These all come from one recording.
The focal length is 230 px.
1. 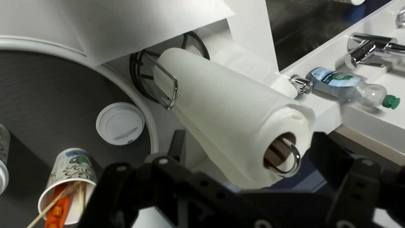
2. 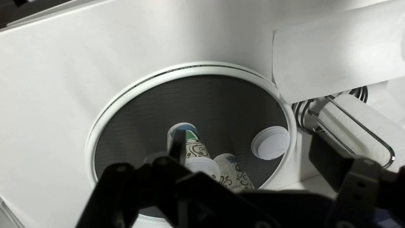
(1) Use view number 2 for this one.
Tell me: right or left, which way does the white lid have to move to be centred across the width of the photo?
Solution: left
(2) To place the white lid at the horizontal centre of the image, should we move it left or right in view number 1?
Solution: right
